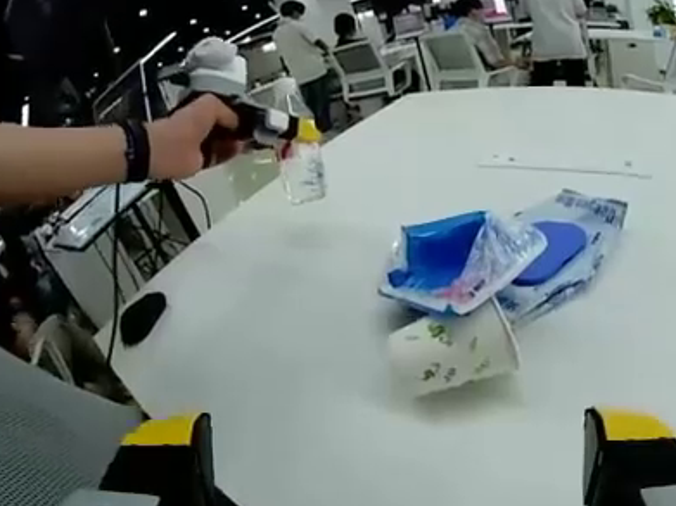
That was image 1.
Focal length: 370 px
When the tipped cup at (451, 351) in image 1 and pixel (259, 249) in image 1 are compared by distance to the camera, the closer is the tipped cup at (451, 351) in image 1.
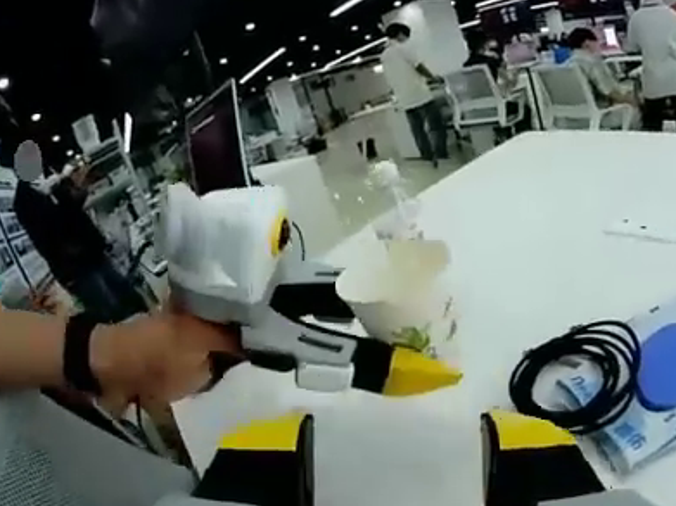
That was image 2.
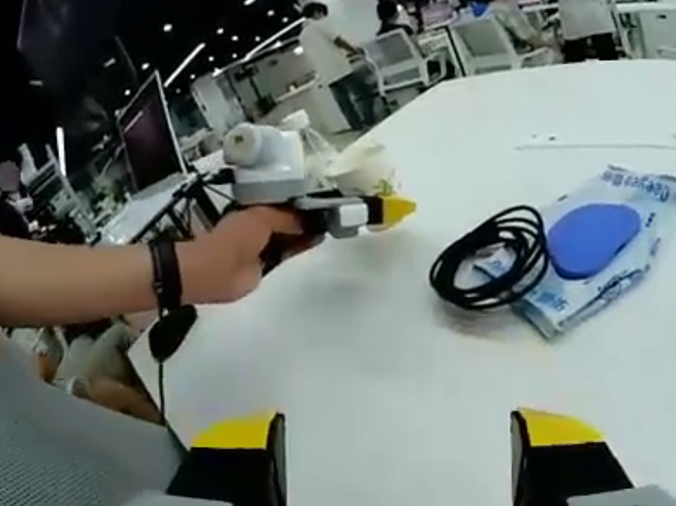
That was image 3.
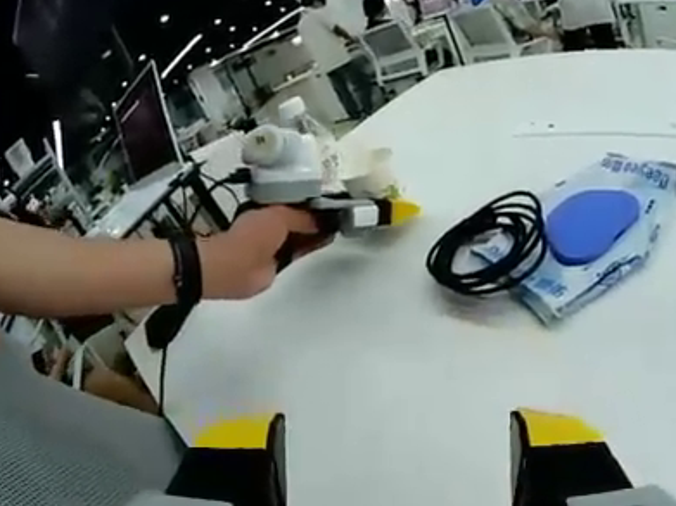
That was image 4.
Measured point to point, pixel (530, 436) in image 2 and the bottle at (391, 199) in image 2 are 32.7 centimeters apart.
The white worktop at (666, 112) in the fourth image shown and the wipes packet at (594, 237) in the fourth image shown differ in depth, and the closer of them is the wipes packet.
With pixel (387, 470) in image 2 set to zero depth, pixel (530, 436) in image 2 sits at -15.8 centimeters.
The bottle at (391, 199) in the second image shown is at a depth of 39.8 centimeters.
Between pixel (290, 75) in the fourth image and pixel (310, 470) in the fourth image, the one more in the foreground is pixel (310, 470) in the fourth image.
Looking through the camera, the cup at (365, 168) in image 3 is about 36.2 centimeters away.
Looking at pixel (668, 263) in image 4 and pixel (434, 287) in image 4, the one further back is pixel (434, 287) in image 4.
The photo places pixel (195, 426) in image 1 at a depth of 9.5 centimeters.
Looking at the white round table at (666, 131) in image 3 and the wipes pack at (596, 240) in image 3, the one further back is the white round table.
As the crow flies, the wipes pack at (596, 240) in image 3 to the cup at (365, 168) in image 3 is 23.2 centimeters.
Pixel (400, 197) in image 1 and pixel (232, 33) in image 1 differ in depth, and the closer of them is pixel (400, 197) in image 1.
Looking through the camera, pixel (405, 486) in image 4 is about 18.6 centimeters away.
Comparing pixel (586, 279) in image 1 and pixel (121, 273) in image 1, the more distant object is pixel (121, 273) in image 1.
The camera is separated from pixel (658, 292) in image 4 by 18.6 centimeters.
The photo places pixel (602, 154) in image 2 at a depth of 64.0 centimeters.
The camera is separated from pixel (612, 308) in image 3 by 21.1 centimeters.
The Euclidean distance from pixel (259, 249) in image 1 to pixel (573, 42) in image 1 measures 247.0 centimeters.
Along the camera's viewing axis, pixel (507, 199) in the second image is 61.4 centimeters out.
